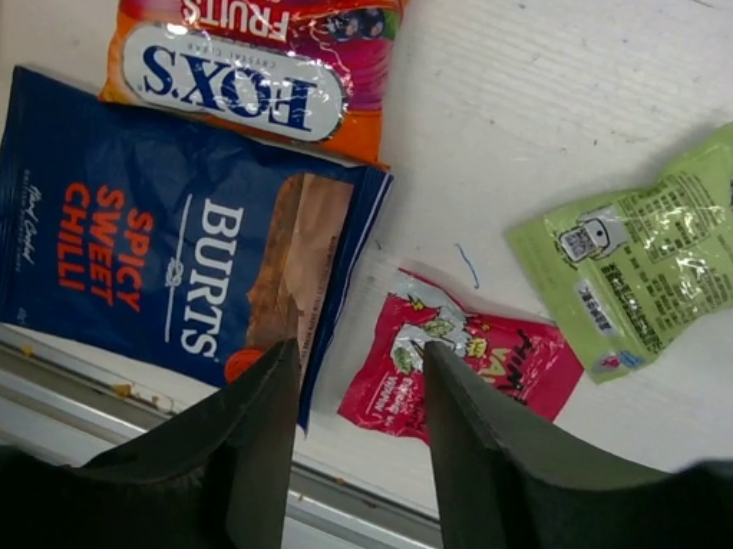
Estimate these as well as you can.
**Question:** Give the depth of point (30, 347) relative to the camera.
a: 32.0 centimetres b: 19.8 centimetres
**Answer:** a

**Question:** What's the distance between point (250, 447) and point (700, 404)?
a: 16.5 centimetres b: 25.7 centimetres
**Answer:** b

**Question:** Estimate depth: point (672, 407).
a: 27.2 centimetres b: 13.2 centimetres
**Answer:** a

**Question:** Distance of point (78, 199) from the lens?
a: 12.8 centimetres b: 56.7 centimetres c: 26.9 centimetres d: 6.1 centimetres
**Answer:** c

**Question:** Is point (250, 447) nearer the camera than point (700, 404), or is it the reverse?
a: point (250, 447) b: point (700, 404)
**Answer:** a

